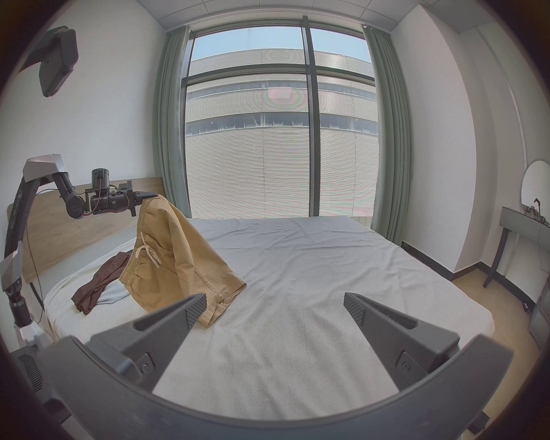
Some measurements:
Need the closer of point (359, 214) and point (225, 247) to the camera.
=> point (225, 247)
Tell me how far into the scene point (271, 180) sits, measured from the camera. Answer in m. Just the number.
=> 1.53
distance from point (288, 117) to point (359, 214) (m)? Just the number.
=> 1.30
Could you estimate how far point (288, 117) is from the camera (m)? Just the number.
=> 1.37
Less than 2 meters between the lens and point (166, 123)? Write 1 for yes and 0 for no.
=> 1
How far does point (187, 183) lie from the point of view of this shot (m)? Just the number.
=> 1.50
Need depth of point (265, 188) from the camera. Answer in m. Just the number.
=> 1.54
